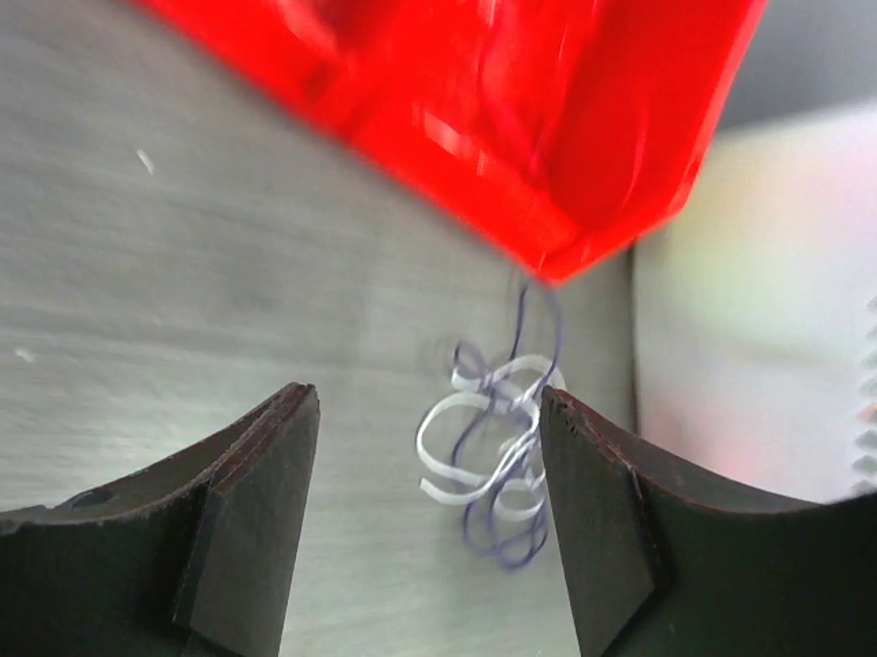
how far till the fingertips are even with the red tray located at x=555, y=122 The red tray located at x=555, y=122 is 16.8 centimeters ahead.
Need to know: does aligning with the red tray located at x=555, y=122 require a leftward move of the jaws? No
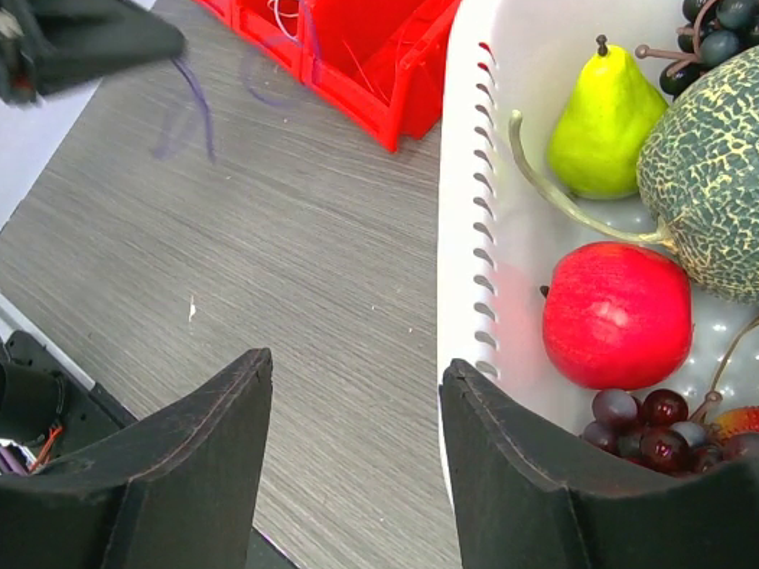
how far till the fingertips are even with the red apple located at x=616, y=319 The red apple located at x=616, y=319 is 7.9 centimeters ahead.
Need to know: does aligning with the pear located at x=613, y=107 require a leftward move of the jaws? No
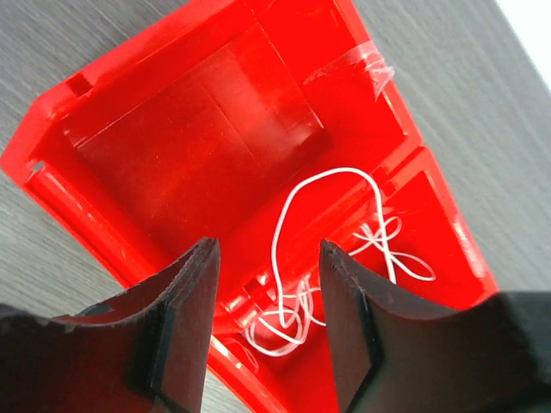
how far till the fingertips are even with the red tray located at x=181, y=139 The red tray located at x=181, y=139 is 9.0 centimeters ahead.
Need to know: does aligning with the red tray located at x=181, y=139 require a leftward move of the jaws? Yes
